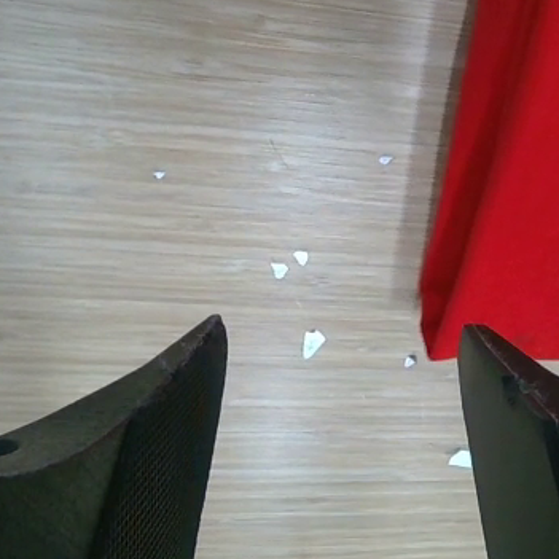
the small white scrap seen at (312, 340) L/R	Left.
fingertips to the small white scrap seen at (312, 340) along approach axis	0.065 m.
